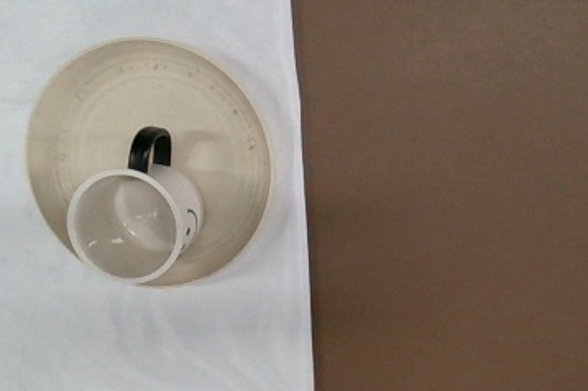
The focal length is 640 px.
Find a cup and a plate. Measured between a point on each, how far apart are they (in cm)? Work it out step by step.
Cup: pixel (135, 216), depth ≈ 60.1 cm
Plate: pixel (124, 86), depth ≈ 57.8 cm
Difference in the image plane ≈ 11.7 cm
Depth difference = 60.1 - 57.8 = 2.3 cm
Straight-line distance = √(difference in the image plane² + depth difference²) = √(11.7² + 2.3²) = 11.9 cm
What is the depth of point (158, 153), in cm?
57.1
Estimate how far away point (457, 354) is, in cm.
63.5
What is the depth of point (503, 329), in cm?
62.8
